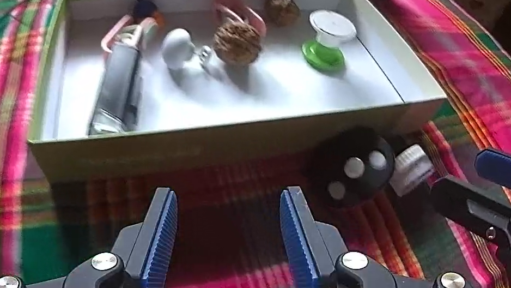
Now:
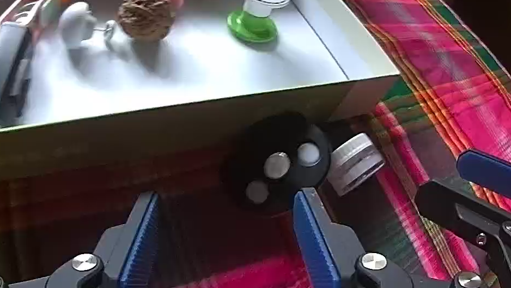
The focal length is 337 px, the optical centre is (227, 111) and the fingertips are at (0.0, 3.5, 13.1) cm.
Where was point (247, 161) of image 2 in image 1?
[326, 165]
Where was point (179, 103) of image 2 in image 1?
[269, 119]
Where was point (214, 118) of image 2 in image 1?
[298, 131]
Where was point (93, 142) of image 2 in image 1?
[204, 147]
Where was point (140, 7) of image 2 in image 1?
[235, 37]
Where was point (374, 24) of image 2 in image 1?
[424, 53]
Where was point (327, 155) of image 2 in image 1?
[391, 161]
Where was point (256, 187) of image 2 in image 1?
[335, 186]
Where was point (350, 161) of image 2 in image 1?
[408, 167]
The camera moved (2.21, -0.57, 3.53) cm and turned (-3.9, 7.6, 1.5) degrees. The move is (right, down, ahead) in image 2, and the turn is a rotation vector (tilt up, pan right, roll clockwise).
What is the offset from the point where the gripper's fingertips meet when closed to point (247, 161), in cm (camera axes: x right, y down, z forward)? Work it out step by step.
Same point in image 1: (326, 165)
Lens distortion: too large to triangulate
Estimated depth: about 13.8 cm
Right of the camera = (x - centre x) * depth / focal length = (247 - 227) * 13.8 / 337 = 0.8 cm
Down from the camera = (y - centre y) * depth / focal length = (161 - 111) * 13.8 / 337 = 2.0 cm
Offset = (right, down, depth) - fingertips = (0.8, 2.0, 13.8) - (0.0, 3.5, 13.1) = (0.8, -1.5, 0.7) cm
Between the fingers? maybe
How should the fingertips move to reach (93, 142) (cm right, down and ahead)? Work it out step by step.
Same point in image 1: (204, 147)
Lens distortion: too large to triangulate
Estimated depth: about 11.7 cm
Right of the camera: about -5.0 cm
Down from the camera: about 1.2 cm
Offset = (right, down, depth) - fingertips = (-5.0, 1.2, 11.7) - (0.0, 3.5, 13.1) = (-5.0, -2.3, -1.4) cm
Between the fingers? no
